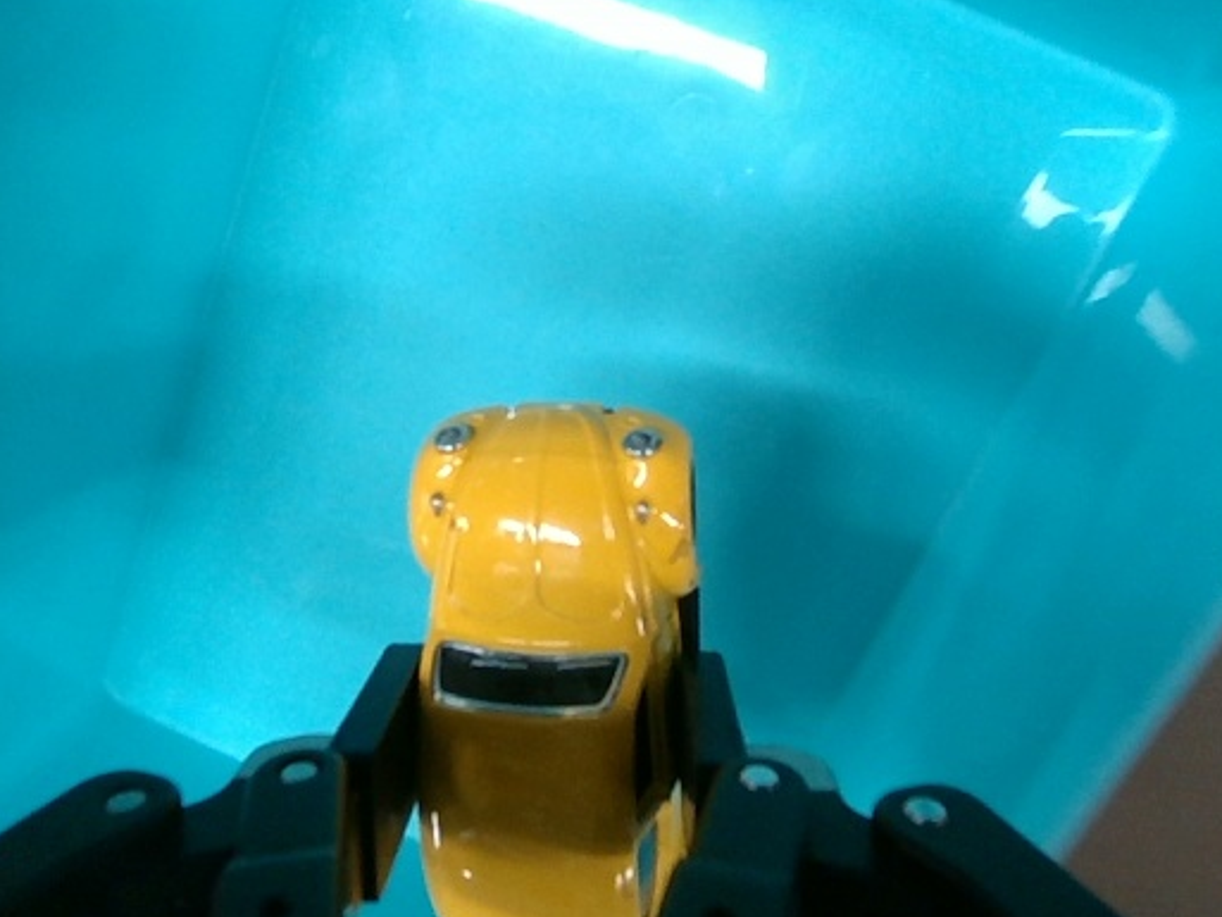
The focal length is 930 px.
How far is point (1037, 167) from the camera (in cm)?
23.4
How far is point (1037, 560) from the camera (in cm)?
22.5
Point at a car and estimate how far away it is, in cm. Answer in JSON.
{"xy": [544, 589], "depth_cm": 14.0}
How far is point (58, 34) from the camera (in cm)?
18.1
